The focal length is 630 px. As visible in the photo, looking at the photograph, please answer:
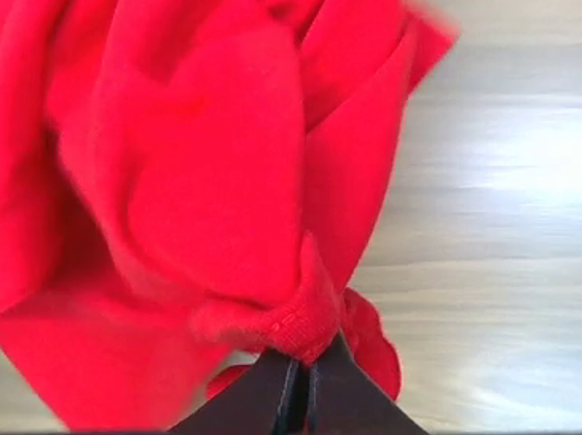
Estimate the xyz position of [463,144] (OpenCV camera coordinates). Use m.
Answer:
(0.077, -0.033, 0.278)

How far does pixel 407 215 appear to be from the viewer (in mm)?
283

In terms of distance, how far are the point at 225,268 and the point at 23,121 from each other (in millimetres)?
117

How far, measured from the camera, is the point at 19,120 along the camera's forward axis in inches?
8.74

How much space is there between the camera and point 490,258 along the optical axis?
277 millimetres

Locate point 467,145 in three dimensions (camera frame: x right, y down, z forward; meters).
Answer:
(0.080, -0.032, 0.278)

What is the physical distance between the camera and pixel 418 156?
281 millimetres

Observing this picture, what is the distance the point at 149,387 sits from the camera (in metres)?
0.272

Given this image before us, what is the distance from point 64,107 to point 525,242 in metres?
0.196

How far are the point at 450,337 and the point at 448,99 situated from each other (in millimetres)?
108

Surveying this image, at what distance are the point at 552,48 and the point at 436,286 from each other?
0.117 metres

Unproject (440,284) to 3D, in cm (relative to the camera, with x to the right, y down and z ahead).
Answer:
(6.9, 3.1, 28.1)

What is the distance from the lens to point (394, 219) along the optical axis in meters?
0.284

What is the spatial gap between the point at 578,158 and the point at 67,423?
0.257m

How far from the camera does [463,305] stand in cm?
28.0

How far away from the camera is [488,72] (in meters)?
0.275

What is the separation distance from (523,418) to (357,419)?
0.741 ft

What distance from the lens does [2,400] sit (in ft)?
1.054
